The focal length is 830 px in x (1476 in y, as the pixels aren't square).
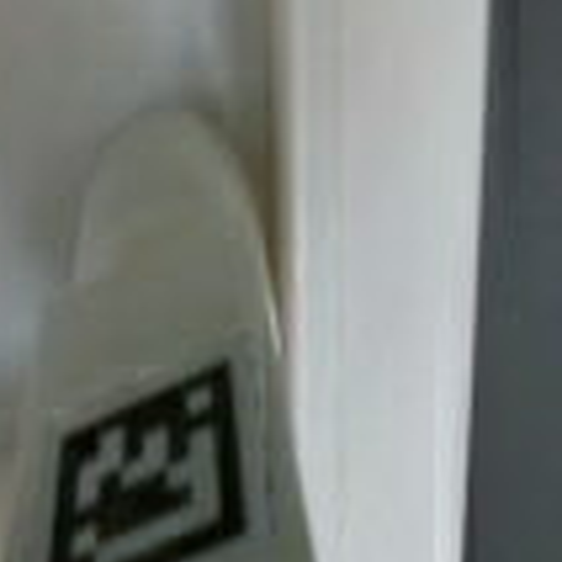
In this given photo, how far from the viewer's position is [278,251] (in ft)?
0.437

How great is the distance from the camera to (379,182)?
12.4cm

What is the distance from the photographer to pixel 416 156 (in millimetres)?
124

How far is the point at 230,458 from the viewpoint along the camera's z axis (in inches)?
3.30

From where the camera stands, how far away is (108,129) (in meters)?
0.144

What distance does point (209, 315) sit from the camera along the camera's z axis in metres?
0.101

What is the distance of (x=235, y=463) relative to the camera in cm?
8.3

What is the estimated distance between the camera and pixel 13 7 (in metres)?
0.137

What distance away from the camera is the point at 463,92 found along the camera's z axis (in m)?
0.123

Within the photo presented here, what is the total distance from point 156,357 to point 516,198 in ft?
0.283

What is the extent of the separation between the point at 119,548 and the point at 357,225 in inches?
2.25

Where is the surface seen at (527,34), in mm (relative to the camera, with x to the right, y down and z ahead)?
(43, -24, 154)

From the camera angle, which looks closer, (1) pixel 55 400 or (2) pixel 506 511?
(1) pixel 55 400

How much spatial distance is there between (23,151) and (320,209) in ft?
0.177

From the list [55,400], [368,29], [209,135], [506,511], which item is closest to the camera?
[55,400]

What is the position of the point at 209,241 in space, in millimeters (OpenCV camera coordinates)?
(-10, -3, 113)

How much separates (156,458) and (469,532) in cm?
10.5

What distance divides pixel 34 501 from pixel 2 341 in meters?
0.069

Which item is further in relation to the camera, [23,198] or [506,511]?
[506,511]

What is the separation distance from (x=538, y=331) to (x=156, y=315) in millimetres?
91

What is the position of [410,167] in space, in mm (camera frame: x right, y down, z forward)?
(19, -9, 124)

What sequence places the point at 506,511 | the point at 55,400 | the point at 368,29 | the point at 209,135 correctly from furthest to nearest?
the point at 506,511 > the point at 209,135 > the point at 368,29 > the point at 55,400

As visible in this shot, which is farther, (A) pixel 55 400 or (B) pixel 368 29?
(B) pixel 368 29
